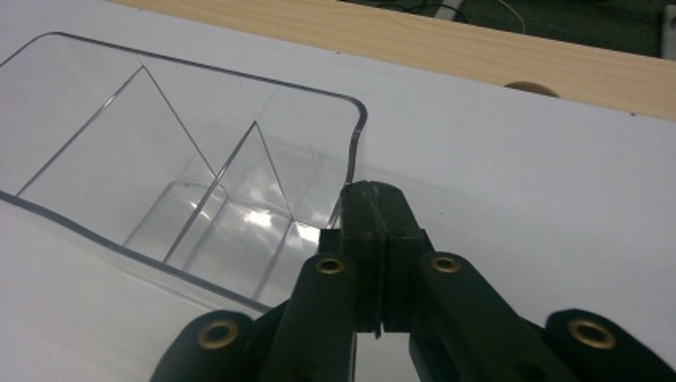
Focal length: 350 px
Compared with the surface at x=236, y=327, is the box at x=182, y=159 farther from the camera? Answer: yes
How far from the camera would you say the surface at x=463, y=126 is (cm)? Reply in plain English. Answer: From the lens, the surface at x=463, y=126 is about 22.7 cm away.
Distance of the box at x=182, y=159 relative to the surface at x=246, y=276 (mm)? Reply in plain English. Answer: The segment joining the surface at x=246, y=276 and the box at x=182, y=159 has a length of 94 mm.
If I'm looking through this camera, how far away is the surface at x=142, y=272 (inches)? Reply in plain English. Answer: The surface at x=142, y=272 lies at roughly 7.3 in from the camera.
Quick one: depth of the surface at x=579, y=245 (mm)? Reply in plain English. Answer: The z-distance from the camera to the surface at x=579, y=245 is 179 mm.
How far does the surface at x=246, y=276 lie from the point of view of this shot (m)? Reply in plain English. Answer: Along the camera's viewing axis, the surface at x=246, y=276 is 0.182 m out.
